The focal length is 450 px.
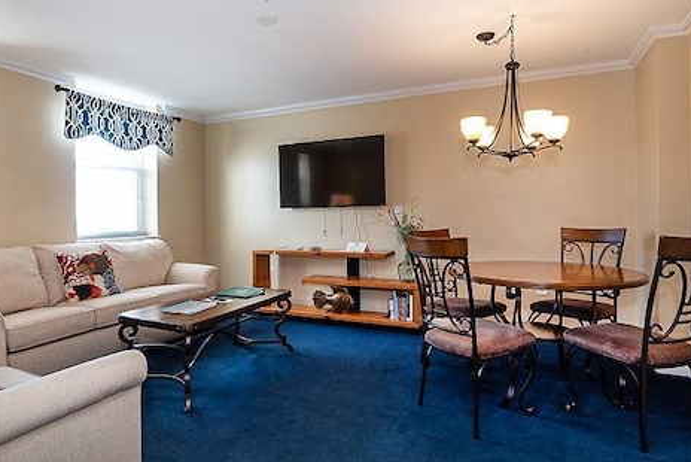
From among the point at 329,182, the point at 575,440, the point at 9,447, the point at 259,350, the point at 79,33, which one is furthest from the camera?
the point at 329,182

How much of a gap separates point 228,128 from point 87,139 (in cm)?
166

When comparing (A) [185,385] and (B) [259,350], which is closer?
(A) [185,385]

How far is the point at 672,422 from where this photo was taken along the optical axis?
2511 millimetres

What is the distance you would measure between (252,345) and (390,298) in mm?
1476

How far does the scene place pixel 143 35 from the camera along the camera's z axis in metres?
3.06

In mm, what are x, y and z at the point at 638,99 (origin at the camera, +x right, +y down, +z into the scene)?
(2423, -1097, 3824)

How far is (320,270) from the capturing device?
5.06 metres

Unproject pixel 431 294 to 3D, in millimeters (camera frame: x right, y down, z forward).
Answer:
(502, 372, 2692)

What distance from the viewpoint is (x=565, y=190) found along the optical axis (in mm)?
4116

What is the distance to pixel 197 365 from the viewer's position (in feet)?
11.1

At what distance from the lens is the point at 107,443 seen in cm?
159

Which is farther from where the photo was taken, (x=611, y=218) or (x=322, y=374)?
(x=611, y=218)

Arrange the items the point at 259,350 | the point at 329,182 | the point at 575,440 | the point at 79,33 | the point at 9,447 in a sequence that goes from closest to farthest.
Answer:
the point at 9,447, the point at 575,440, the point at 79,33, the point at 259,350, the point at 329,182

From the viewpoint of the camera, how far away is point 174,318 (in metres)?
2.87

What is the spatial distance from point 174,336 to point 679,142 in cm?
414

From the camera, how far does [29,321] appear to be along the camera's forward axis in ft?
9.36

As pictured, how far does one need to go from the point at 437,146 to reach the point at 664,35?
6.34 feet

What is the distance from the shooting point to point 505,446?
2.28 meters

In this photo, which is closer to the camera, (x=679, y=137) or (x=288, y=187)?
(x=679, y=137)

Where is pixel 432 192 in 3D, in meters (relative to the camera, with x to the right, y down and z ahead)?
(0.87, -0.38, 4.57)

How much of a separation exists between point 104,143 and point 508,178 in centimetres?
400

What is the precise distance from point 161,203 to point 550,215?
4.02m
